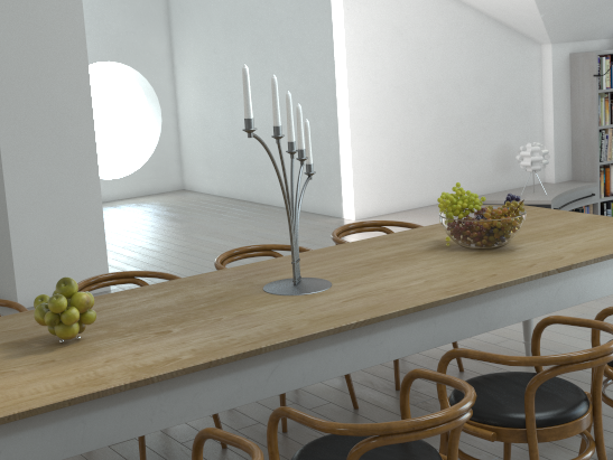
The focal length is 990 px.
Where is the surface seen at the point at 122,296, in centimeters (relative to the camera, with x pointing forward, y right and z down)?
(383, -71, 26)

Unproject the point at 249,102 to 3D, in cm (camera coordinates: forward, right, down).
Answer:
(324, -19, -42)

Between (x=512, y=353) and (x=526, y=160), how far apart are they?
4950 millimetres

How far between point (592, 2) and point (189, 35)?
4403 mm

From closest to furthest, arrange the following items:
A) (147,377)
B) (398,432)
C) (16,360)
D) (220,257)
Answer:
1. (398,432)
2. (147,377)
3. (16,360)
4. (220,257)

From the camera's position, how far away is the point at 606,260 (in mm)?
4040

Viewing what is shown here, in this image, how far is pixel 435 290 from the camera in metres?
3.64

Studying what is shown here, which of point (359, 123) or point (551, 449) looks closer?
point (551, 449)

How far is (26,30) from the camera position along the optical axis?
665 centimetres

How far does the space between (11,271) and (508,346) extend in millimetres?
3458

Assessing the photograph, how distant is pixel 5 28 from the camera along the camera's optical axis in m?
6.56

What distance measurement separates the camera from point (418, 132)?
971 cm

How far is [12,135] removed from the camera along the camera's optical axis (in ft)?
21.9

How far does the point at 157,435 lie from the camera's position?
451cm

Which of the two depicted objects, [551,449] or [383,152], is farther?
[383,152]

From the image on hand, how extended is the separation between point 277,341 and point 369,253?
1.24 metres

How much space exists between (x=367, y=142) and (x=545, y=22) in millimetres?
2219

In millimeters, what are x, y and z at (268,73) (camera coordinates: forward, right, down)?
(10146, -392, -1611)

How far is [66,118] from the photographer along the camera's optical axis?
690 centimetres

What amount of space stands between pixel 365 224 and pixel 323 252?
1.05m

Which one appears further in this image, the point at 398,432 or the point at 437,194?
the point at 437,194

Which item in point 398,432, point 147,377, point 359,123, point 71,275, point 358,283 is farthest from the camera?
point 359,123

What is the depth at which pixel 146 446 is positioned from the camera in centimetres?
441
